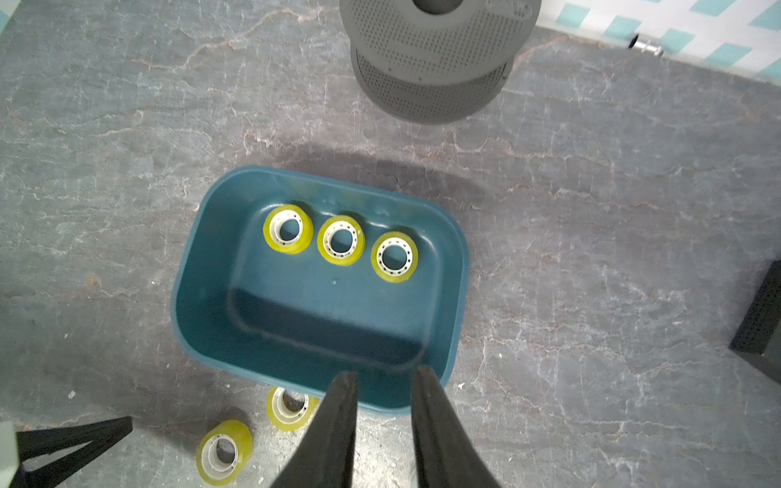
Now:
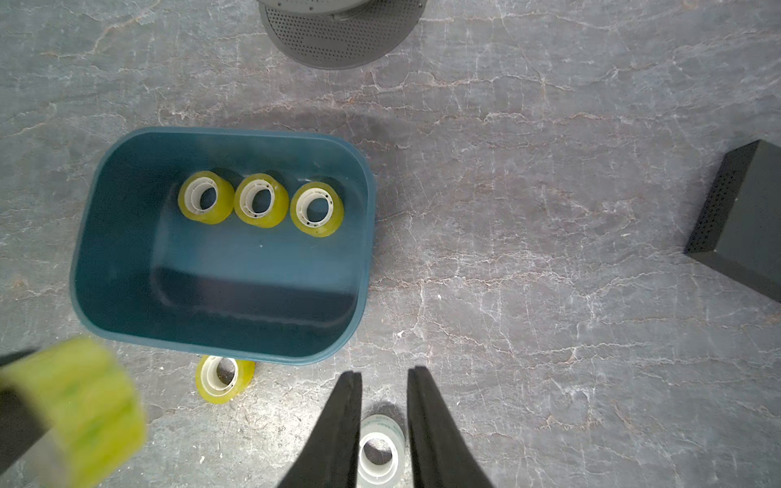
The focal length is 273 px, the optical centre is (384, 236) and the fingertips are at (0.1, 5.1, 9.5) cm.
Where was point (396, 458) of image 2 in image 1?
out of view
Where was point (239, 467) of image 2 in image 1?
out of view
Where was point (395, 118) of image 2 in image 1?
[471, 180]
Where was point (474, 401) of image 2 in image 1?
[526, 460]
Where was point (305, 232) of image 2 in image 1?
[382, 277]
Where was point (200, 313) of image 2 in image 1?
[272, 340]
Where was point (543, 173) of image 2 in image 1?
[606, 254]
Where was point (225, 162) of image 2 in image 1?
[312, 200]
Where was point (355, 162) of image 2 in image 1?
[451, 230]
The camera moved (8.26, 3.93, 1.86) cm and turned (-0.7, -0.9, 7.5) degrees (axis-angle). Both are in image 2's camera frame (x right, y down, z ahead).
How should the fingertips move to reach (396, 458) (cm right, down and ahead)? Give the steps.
In image 1: out of view, so can't triangulate
Estimated depth ≈ 22.0 cm
Right of the camera ≈ 0.9 cm
Down from the camera ≈ 16.7 cm
From the fingertips = (right, down, depth) - fingertips = (0.9, 16.7, 22.0) - (0.1, 5.1, 9.5) = (0.8, 11.6, 12.5) cm
Between the fingers? no
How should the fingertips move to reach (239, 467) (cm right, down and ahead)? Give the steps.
In image 1: out of view, so can't triangulate
Estimated depth ≈ 24.8 cm
Right of the camera ≈ -13.2 cm
Down from the camera ≈ 19.6 cm
From the fingertips = (right, down, depth) - fingertips = (-13.2, 19.6, 24.8) - (0.1, 5.1, 9.5) = (-13.3, 14.5, 15.3) cm
Between the fingers? no
